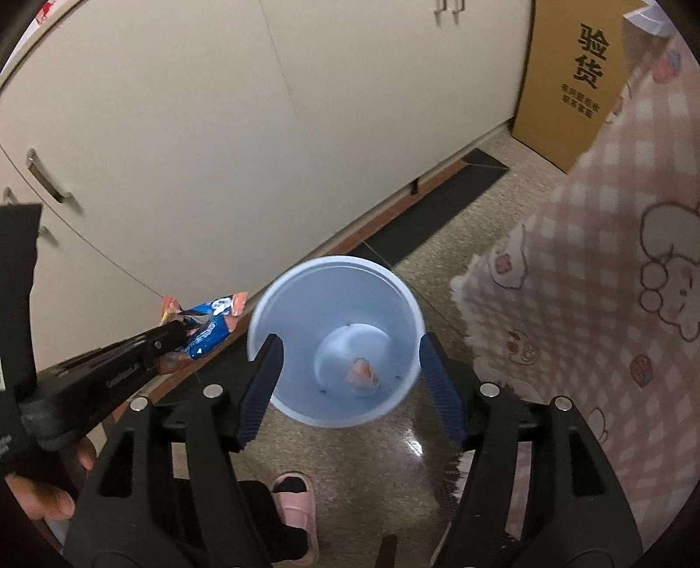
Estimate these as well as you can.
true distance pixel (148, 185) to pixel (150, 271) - 16 centimetres
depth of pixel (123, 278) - 33 centimetres
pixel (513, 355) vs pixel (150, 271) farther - pixel (150, 271)
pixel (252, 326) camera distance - 37 centimetres
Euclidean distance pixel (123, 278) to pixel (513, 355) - 58 centimetres
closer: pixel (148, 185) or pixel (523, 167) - pixel (148, 185)
